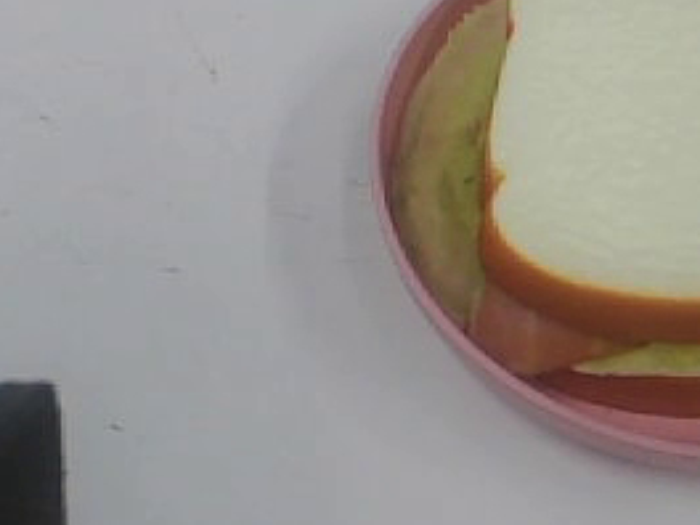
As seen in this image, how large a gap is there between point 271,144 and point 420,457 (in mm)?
126

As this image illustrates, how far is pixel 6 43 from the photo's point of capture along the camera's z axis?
0.487 m

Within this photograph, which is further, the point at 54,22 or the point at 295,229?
the point at 54,22

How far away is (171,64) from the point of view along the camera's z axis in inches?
18.72

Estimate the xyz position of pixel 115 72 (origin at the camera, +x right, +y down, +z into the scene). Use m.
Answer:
(-0.083, -0.068, 0.475)

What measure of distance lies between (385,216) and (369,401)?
5.5cm

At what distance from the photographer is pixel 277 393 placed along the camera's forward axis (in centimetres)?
39.9

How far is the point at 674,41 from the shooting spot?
393mm

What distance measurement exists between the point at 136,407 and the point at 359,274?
0.255 ft

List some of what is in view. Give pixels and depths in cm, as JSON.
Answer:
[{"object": "sandwich", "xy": [664, 149], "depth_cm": 37.0}]

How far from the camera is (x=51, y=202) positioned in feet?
1.461

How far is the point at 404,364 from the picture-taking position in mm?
400

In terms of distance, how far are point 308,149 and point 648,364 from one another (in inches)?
5.69

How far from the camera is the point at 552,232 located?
14.15 inches

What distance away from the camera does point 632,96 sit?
15.04 inches

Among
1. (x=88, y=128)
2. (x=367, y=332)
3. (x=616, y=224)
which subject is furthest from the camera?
(x=88, y=128)

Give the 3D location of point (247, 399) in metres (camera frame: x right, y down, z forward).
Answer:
(-0.030, 0.040, 0.399)

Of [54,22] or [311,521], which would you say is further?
[54,22]
